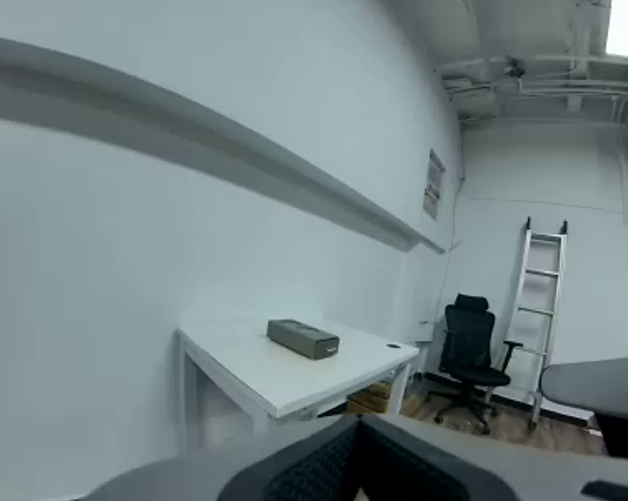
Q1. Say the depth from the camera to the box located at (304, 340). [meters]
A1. approx. 0.791m

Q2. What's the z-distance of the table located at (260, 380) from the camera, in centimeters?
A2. approx. 56.4cm

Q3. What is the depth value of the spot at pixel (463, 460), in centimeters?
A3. approx. 5.0cm

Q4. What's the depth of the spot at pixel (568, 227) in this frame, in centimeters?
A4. approx. 172.8cm

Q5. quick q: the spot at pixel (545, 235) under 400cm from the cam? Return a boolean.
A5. true

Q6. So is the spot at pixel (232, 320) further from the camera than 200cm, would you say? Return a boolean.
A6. false

